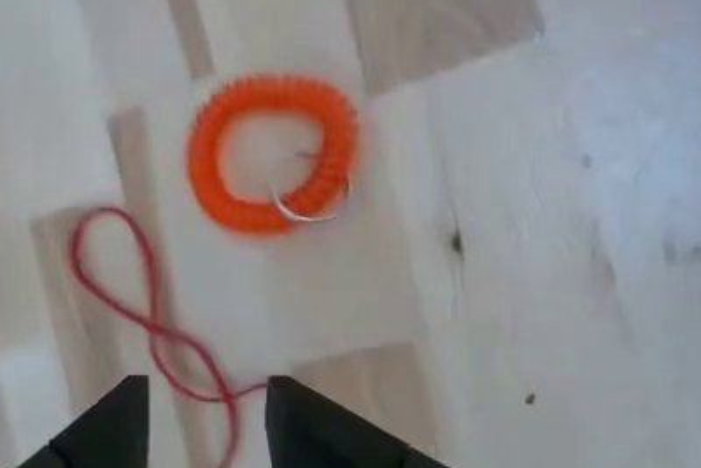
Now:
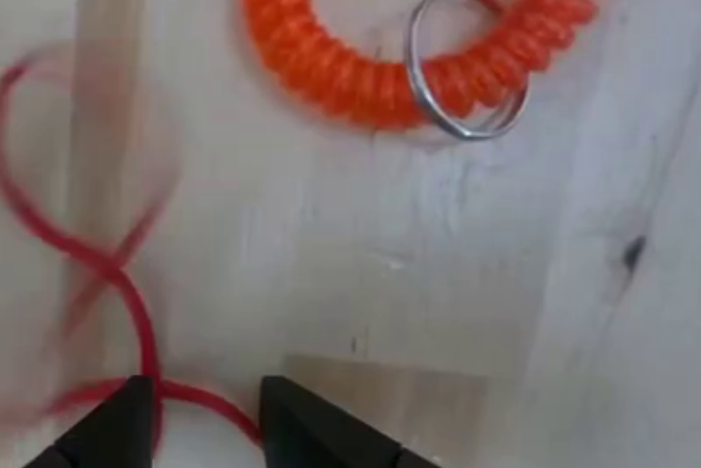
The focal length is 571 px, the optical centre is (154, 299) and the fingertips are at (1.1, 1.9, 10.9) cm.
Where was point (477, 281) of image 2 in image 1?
[370, 288]
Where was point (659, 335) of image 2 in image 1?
[500, 282]
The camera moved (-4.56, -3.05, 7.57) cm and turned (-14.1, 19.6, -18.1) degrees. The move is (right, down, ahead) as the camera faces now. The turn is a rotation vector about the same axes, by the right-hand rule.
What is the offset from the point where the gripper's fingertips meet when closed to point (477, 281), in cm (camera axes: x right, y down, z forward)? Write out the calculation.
Match in image 1: (370, 288)
Lens distortion: small
With the camera's turn undone = (370, 288) rotated by (14.1, -19.6, 18.1) degrees = (185, 186)
Disparity in x = 185 - 477 = -292 px
Pixels from centre = 185 - 154 = 31 px
Depth = (focal length * move right - pixels from centre * move ahead) / disparity = (571 * (-4.56) - 31 * 7.57) / (-292) = (-2603.76 - 234.67) / (-292) = -2838.43 / (-292) = 9.7 cm
Right of the camera = (x - centre x) * depth / focal length = (477 - 154) * 9.7 / 571 = 5.5 cm
Down from the camera = (y - centre y) * depth / focal length = (281 - 299) * 9.7 / 571 = -0.3 cm
From the fingertips = (right, down, depth) - fingertips = (5.5, -0.3, 9.7) - (1.1, 1.9, 10.9) = (4.4, -2.2, -1.2) cm
Is that point where the fingertips would close? no
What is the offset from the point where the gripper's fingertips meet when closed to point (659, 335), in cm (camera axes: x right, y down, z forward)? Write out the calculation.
Match in image 1: (500, 282)
Lens distortion: small
With the camera's turn undone = (500, 282) rotated by (14.1, -19.6, 18.1) degrees = (287, 219)
Disparity in x = 287 - 659 = -372 px
Pixels from centre = 287 - 154 = 133 px
Depth = (focal length * move right - pixels from centre * move ahead) / disparity = (571 * (-4.56) - 133 * 7.57) / (-372) = (-2603.76 - 1006.81) / (-372) = -3610.57 / (-372) = 9.7 cm
Right of the camera = (x - centre x) * depth / focal length = (659 - 154) * 9.7 / 571 = 8.6 cm
Down from the camera = (y - centre y) * depth / focal length = (335 - 299) * 9.7 / 571 = 0.6 cm
From the fingertips = (right, down, depth) - fingertips = (8.6, 0.6, 9.7) - (1.1, 1.9, 10.9) = (7.5, -1.3, -1.2) cm
Is that point where the fingertips would close? no
